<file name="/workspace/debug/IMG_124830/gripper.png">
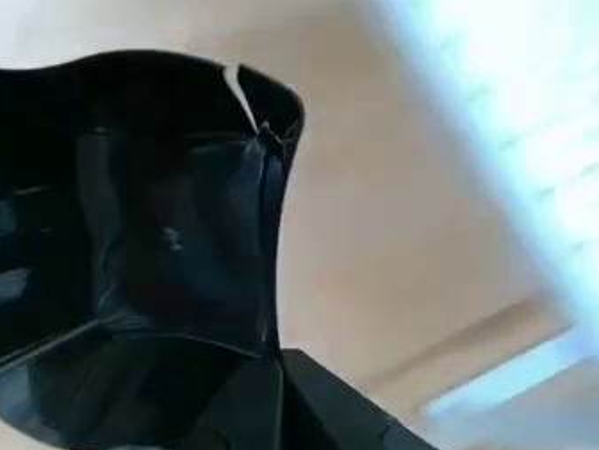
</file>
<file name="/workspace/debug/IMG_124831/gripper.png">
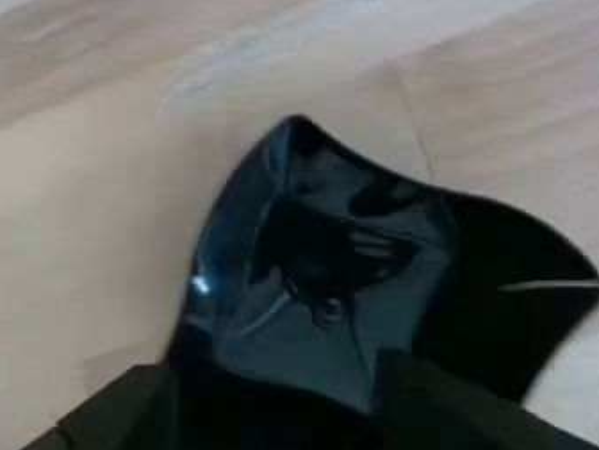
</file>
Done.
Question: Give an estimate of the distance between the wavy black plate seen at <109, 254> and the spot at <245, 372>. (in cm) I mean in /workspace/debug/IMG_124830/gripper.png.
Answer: 5.4 centimeters

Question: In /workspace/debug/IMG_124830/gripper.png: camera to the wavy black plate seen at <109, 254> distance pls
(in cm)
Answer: 13.0 centimeters

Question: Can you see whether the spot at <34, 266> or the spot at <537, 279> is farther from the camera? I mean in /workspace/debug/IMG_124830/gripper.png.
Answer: the spot at <537, 279>

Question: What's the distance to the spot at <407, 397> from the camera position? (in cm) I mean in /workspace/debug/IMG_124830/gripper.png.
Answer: 26.2 centimeters

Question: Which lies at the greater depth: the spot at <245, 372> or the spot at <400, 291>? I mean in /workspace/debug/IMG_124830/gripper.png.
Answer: the spot at <400, 291>

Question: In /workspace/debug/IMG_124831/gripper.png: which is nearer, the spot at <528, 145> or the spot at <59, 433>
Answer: the spot at <59, 433>

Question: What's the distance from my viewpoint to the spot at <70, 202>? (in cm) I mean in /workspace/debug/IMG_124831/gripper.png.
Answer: 15.9 centimeters

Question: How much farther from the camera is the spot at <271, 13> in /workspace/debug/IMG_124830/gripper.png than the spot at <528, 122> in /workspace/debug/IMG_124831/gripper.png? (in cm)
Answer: 13.2 centimeters

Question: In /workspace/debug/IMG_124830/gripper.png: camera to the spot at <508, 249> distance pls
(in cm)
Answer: 28.9 centimeters

